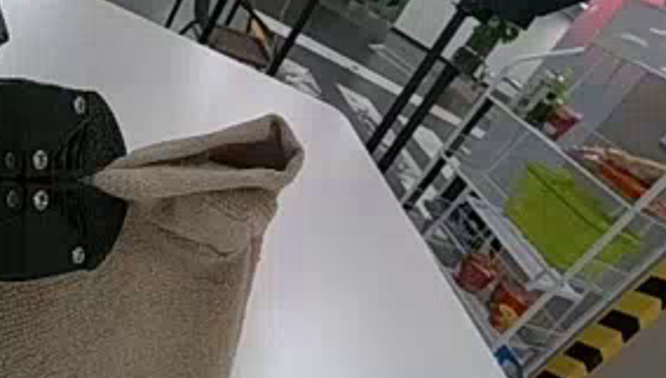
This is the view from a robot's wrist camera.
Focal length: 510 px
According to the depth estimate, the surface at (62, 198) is 16.3 cm from the camera.
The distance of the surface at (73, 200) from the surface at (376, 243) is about 48.4 cm.
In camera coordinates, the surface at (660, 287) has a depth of 192.7 cm.
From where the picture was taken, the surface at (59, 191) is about 16.2 cm away.
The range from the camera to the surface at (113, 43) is 66.8 cm.
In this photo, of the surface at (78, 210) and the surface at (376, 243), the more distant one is the surface at (376, 243).
